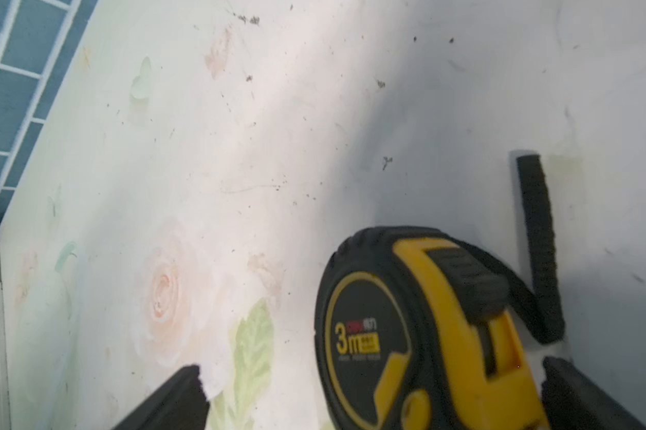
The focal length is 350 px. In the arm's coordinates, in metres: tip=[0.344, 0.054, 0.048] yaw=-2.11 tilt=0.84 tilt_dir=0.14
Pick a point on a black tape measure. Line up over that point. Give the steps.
Black tape measure: at (428, 387)
Where the gripper would land: (366, 377)
Offset right in the image: about 0.022 m
Offset up in the image: about 0.005 m (measured parallel to the ground, though from here the point appears below the landing spot)
Image right, in the arm's axes = (cos(yaw), sin(yaw)) = (cos(-2.11), sin(-2.11)) = (-0.513, -0.858)
Image up, in the arm's axes = (-sin(yaw), cos(yaw)) = (0.858, -0.513)
Move = offset right * image right + offset up * image up = 0.022 * (-0.513, -0.858) + 0.005 * (0.858, -0.513) = (-0.007, -0.021) m
Goal = tip + move = (0.344, 0.054) + (-0.007, -0.021) = (0.337, 0.033) m
Distance to move = sqrt((-0.007)^2 + (-0.021)^2) = 0.022 m
Already lined up (within 0.02 m)? 0.022 >= 0.02, so no
